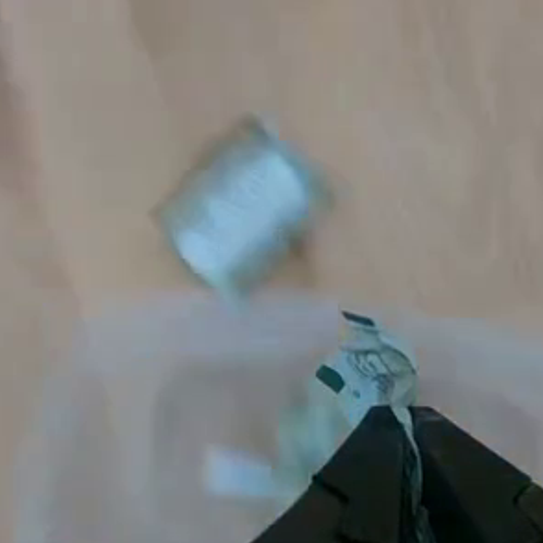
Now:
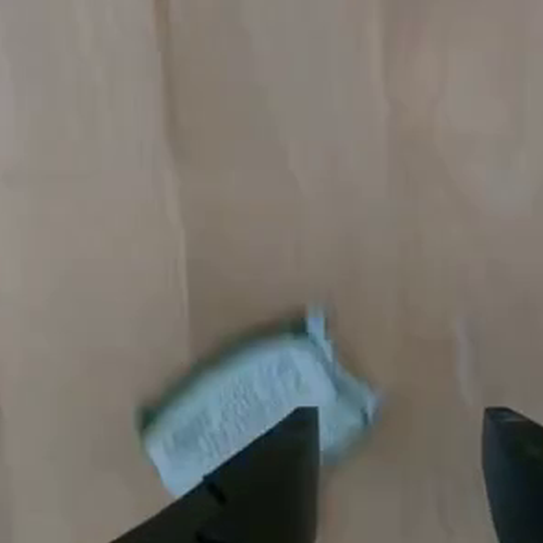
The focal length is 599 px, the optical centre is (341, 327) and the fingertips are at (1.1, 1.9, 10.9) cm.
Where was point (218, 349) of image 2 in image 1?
[202, 156]
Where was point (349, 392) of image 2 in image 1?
[306, 173]
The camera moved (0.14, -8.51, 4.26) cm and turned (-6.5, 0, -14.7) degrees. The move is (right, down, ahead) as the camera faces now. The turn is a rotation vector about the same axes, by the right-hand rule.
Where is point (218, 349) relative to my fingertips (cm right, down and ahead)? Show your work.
In image 1: (202, 156)
Lens distortion: small
With the camera's turn undone = (202, 156) rotated by (6.5, 0, 14.7) degrees = (255, 49)
Parallax in y = 49 - 349 = -300 px
Pixels from centre = 49 - 327 = -278 px
Depth = (focal length * move down - pixels from centre * move ahead) / parallax = (599 * (-8.51) - (-278) * 4.26) / (-300) = (-5097.49 - (-1184.28)) / (-300) = -3913.21 / (-300) = 13.0 cm
Right of the camera = (x - centre x) * depth / focal length = (218 - 341) * 13.0 / 599 = -2.7 cm
Down from the camera = (y - centre y) * depth / focal length = (349 - 327) * 13.0 / 599 = 0.5 cm
Offset = (right, down, depth) - fingertips = (-2.7, 0.5, 13.0) - (1.1, 1.9, 10.9) = (-3.8, -1.4, 2.1) cm
Is that point where the fingertips would close? no
